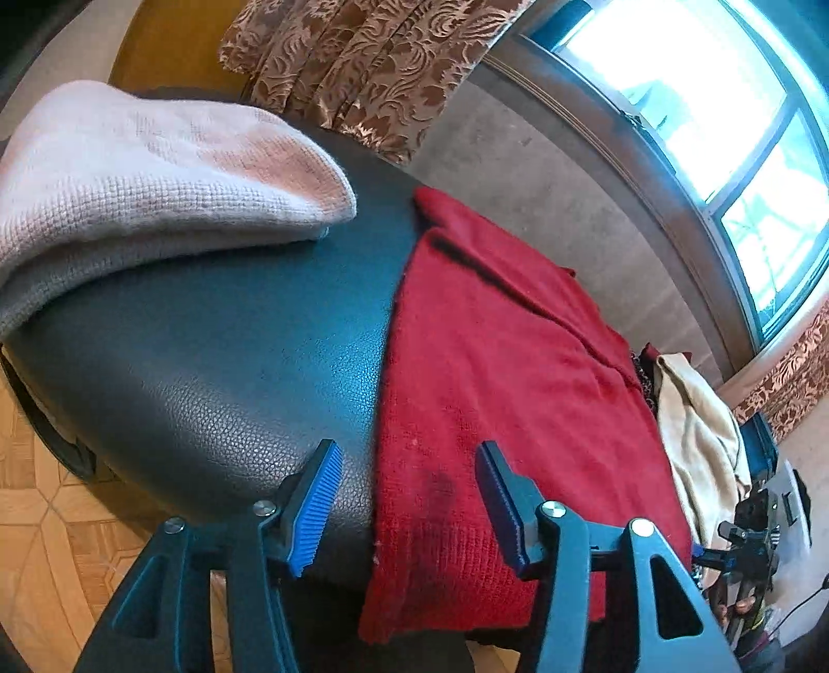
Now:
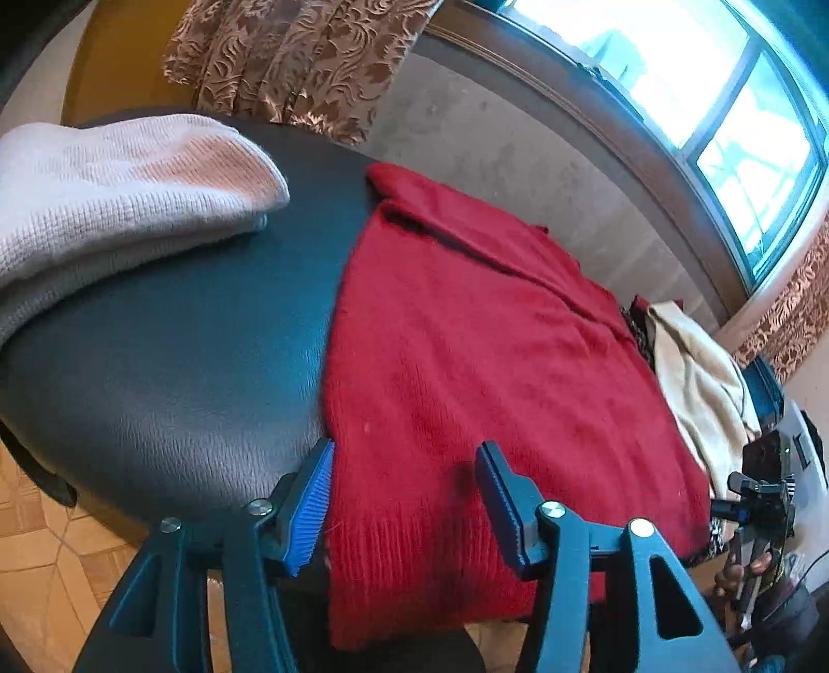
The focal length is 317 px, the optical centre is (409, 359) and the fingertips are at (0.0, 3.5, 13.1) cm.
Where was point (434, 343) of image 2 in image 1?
[475, 373]
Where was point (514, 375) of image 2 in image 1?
[538, 409]
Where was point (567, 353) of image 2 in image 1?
[583, 394]
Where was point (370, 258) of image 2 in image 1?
[420, 282]
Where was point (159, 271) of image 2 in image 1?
[220, 263]
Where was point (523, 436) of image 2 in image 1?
[541, 466]
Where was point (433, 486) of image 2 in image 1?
[465, 502]
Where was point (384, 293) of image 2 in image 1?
[433, 319]
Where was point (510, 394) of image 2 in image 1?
[534, 426]
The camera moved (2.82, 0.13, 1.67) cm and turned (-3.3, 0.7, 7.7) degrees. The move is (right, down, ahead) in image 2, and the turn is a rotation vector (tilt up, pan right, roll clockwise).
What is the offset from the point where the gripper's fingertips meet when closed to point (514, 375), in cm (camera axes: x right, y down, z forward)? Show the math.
Same point in image 1: (538, 409)
Lens distortion: too large to triangulate
Depth by eye ≈ 21.4 cm
Right of the camera ≈ 7.4 cm
Down from the camera ≈ 1.2 cm
Offset = (right, down, depth) - fingertips = (7.4, 1.2, 21.4) - (0.0, 3.5, 13.1) = (7.4, -2.3, 8.3) cm
Would closing now pinch that exact spot? no
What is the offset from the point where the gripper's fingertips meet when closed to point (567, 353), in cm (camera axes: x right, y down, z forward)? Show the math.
Same point in image 1: (583, 394)
Lens distortion: too large to triangulate
Depth by eye ≈ 27.5 cm
Right of the camera ≈ 15.0 cm
Down from the camera ≈ -0.5 cm
Offset = (right, down, depth) - fingertips = (15.0, -0.5, 27.5) - (0.0, 3.5, 13.1) = (15.0, -4.0, 14.4) cm
Would closing now pinch that exact spot? no
